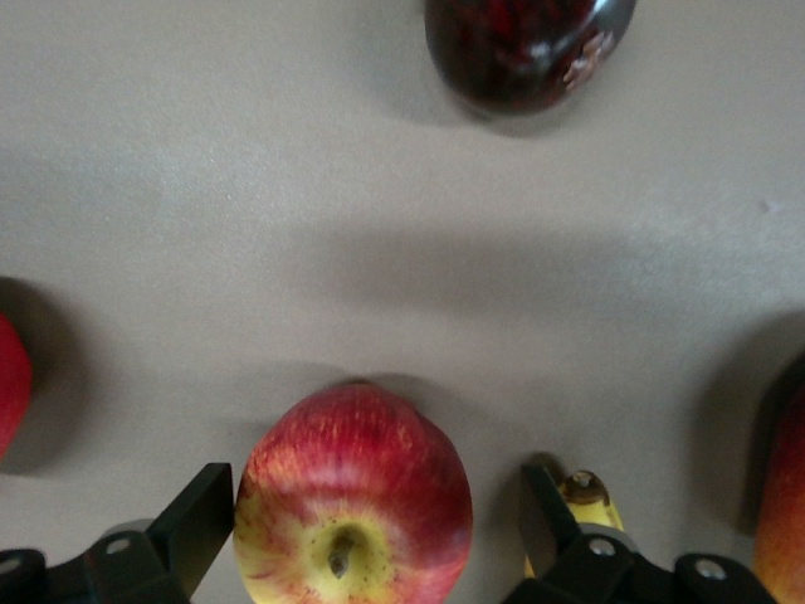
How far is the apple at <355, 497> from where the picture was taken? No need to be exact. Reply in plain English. In camera coordinates, the apple at <355, 497> has a depth of 13 centimetres.
